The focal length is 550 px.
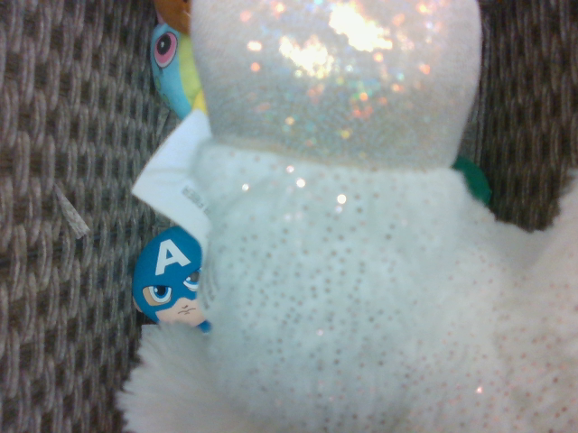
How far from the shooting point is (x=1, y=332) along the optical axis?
170mm

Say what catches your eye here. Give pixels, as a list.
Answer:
- blue masked doll (172, 285)
